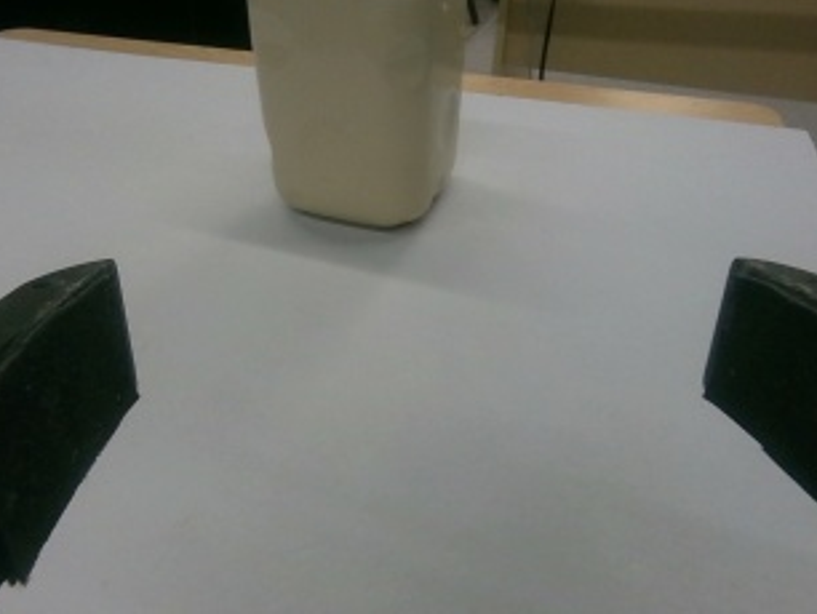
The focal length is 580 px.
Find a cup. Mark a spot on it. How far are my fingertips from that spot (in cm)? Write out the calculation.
Where the fingertips would meet: at (424, 327), depth ≈ 11.2 cm
Cup: at (356, 33), depth ≈ 22.7 cm
Ahead = object depth - fingertip depth = 22.7 - 11.2 = 11.5 cm
Right of the fingertips ≈ -1.7 cm
Down from the fingertips ≈ -10.8 cm
Distance = √(ahead² + right² + down²) = √(11.5² + (-1.7)² + (-10.8)²) = 15.9 cm
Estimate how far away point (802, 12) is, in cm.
126.9
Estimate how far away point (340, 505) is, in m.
0.173
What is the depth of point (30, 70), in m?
0.496
